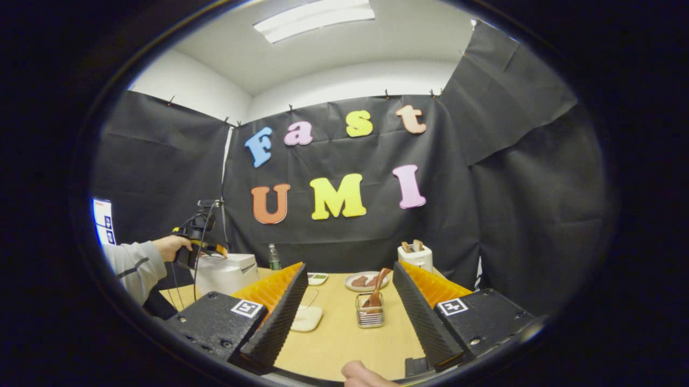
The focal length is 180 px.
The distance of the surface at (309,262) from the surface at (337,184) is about 638 mm.
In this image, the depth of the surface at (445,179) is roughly 992 mm.
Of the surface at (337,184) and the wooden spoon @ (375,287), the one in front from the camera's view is the wooden spoon @ (375,287).
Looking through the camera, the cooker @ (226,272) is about 417 mm away.
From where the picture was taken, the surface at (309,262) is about 1085 mm away.
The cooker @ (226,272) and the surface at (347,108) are 1430 mm apart.
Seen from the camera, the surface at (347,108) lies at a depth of 1238 mm.
